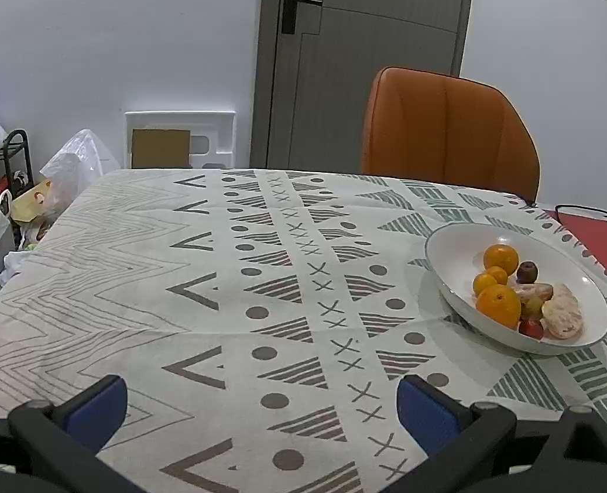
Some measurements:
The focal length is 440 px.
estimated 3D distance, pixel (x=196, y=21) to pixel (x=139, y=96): 0.39 m
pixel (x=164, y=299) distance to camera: 0.34 m
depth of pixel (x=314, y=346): 0.33 m
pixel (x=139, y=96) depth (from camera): 1.63 m
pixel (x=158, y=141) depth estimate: 1.68 m
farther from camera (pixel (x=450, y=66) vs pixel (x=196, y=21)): pixel (x=450, y=66)
